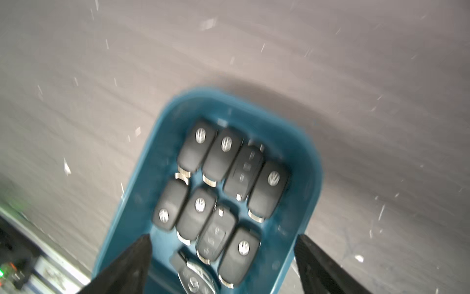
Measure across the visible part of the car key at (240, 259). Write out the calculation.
True size ≈ 3.3 cm
Edge pixels: (225, 252), (250, 265)
Size in the image = √((250 − 225)² + (265 − 252)²) = 28 px
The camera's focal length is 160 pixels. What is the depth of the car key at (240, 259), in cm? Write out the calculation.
Distance = focal length × true size / size in the image = 160 × 3.3 / 28 = 18.9 cm
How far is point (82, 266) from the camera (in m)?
0.244
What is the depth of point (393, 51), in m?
0.196
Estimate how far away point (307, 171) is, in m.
0.152
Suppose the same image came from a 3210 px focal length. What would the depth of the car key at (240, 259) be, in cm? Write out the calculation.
Distance = focal length × true size / size in the image = 3210 × 3.3 / 28 = 378.3 cm
